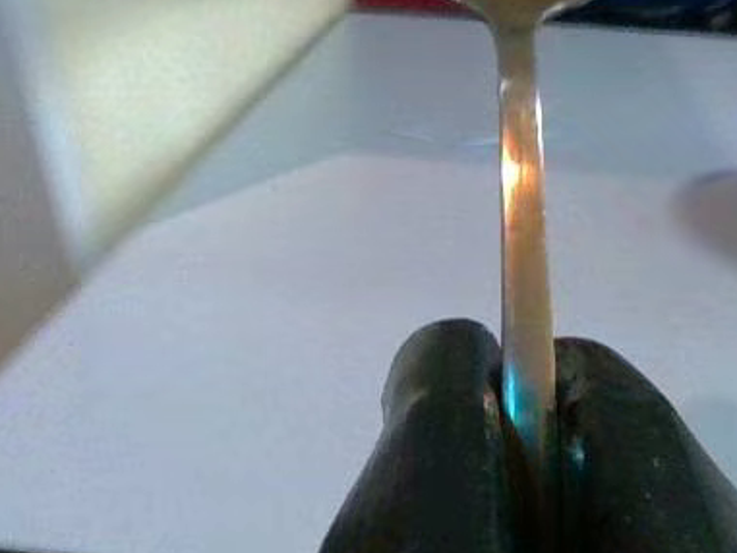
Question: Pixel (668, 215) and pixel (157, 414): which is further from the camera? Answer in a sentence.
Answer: Of pixel (668, 215) and pixel (157, 414), the more distant from the viewpoint is pixel (668, 215).

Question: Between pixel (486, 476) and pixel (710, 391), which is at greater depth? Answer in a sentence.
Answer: When pixel (486, 476) and pixel (710, 391) are compared by camera distance, the farther is pixel (710, 391).

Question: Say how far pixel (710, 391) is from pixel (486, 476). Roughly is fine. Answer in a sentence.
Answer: distance from pixel (710, 391) to pixel (486, 476) is roughly 24 centimeters

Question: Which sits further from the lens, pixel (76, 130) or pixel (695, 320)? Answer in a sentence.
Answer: Ranking pixel (695, 320) and pixel (76, 130) by depth, the farther comes out as pixel (76, 130).

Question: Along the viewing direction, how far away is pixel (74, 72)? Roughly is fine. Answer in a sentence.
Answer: The camera sees pixel (74, 72) at a depth of 36 centimeters.

